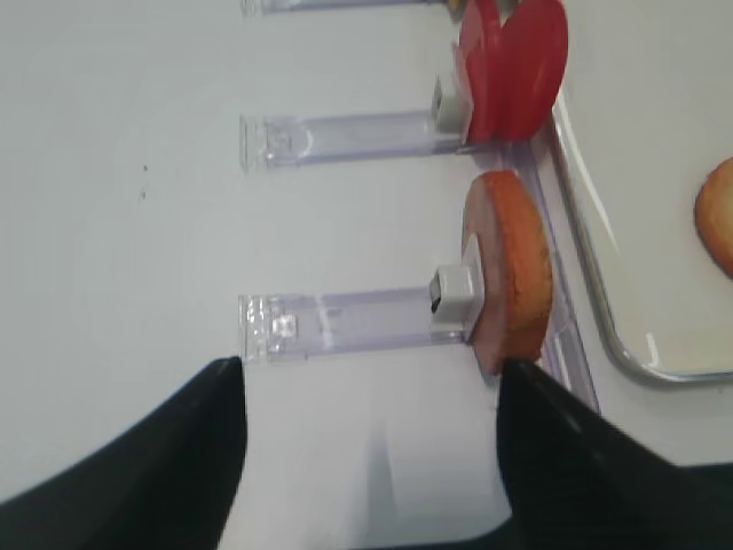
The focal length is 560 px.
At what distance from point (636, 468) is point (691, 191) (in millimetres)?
334

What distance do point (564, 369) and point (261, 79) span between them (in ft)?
0.900

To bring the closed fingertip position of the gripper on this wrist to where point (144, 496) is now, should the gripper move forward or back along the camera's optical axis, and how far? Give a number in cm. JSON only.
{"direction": "back", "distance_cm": 5.0}

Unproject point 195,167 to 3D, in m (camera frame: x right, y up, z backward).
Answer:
(-0.112, 0.053, -0.365)

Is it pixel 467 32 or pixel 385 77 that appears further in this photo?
pixel 385 77

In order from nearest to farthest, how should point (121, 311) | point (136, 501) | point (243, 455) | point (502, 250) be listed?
point (136, 501) → point (243, 455) → point (502, 250) → point (121, 311)

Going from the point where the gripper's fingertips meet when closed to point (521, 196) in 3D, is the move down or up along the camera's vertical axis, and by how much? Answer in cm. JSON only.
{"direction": "up", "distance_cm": 5.1}

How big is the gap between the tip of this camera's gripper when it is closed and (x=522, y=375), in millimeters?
32

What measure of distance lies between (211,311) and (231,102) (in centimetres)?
15.2

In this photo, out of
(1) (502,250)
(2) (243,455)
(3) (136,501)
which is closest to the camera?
(3) (136,501)

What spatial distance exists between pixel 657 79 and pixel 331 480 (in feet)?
1.117

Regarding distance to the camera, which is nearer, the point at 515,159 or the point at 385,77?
the point at 515,159

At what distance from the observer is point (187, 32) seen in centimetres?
41.7

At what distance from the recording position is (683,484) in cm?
7.2

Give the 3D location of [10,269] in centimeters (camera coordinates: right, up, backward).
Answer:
(-21.1, -1.2, -33.5)

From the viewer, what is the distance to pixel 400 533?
27.2 cm

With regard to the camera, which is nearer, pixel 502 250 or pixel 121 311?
pixel 502 250

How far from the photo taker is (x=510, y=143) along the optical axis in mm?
373

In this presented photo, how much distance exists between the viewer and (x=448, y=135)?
37.0 centimetres

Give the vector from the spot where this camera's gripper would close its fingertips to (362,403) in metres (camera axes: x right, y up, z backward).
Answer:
(-0.004, -0.054, -0.178)

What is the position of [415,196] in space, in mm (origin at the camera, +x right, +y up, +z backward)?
(30, 34, -356)

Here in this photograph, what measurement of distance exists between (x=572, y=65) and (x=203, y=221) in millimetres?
278

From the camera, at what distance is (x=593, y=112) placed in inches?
15.13

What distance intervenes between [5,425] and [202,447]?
0.266 meters

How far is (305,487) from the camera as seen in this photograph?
0.281 m

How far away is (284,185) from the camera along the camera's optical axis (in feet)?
1.180

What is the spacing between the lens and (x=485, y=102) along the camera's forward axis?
0.318 m
